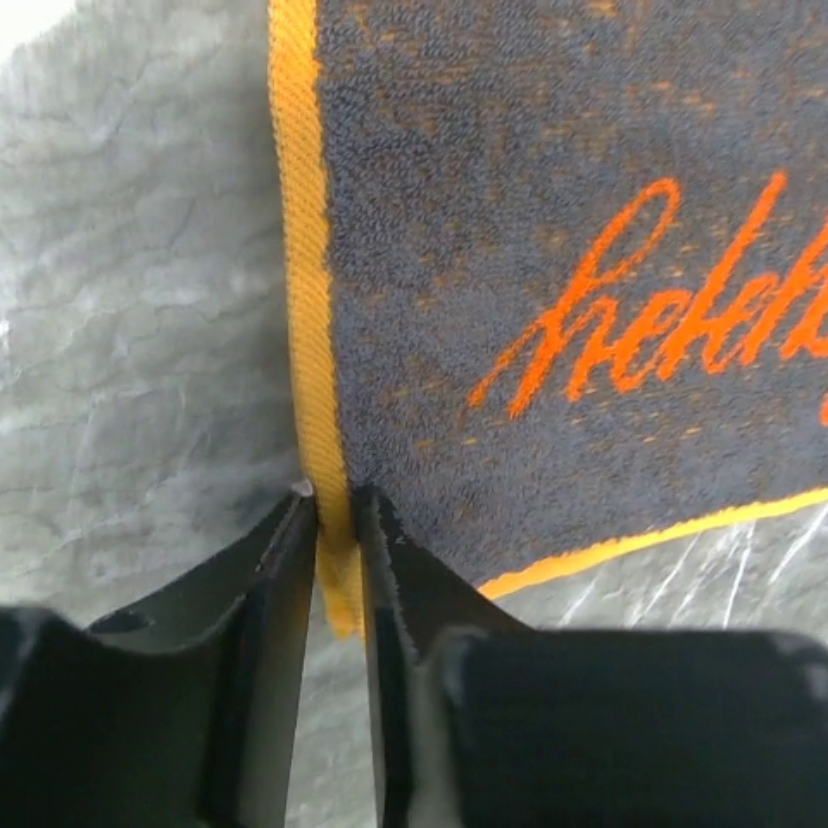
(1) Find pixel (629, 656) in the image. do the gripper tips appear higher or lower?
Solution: Higher
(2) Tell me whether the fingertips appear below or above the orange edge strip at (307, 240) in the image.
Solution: Below
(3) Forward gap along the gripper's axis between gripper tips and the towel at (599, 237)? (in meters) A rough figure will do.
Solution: 0.04 m
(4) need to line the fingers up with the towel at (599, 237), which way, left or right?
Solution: Right
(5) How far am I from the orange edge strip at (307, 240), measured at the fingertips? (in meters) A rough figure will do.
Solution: 0.06 m
